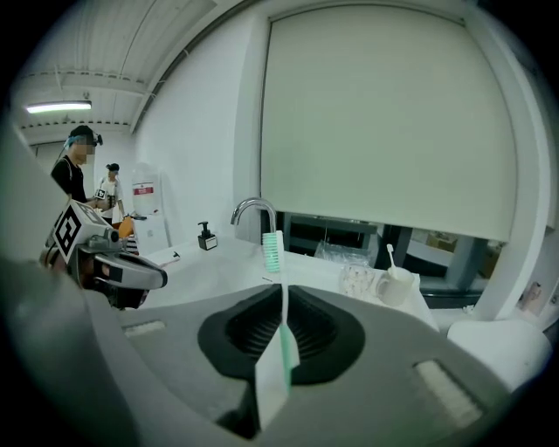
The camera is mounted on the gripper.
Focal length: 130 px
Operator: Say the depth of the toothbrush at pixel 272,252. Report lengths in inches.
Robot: 4.9 inches.
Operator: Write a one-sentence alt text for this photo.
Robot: A wide-angle gripper view of a bright white room with a counter, a curved tap and a large window blind, with people in the background.
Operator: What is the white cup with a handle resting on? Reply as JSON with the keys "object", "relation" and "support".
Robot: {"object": "white cup", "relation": "on", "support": "white counter"}
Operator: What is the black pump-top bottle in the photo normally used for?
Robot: Dispensing liquid soap
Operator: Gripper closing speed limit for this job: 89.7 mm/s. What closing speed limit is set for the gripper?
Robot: 89.7 mm/s
